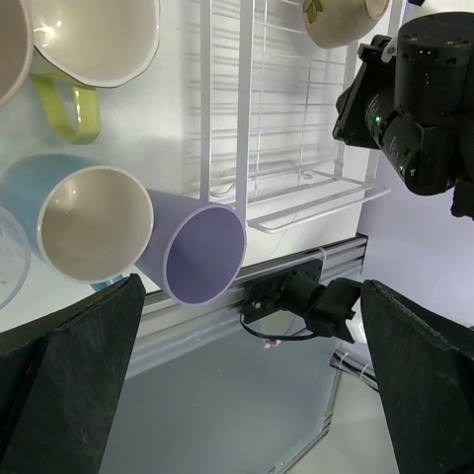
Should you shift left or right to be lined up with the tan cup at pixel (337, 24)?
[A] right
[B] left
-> [A] right
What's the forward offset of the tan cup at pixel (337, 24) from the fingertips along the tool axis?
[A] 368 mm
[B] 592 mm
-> [A] 368 mm
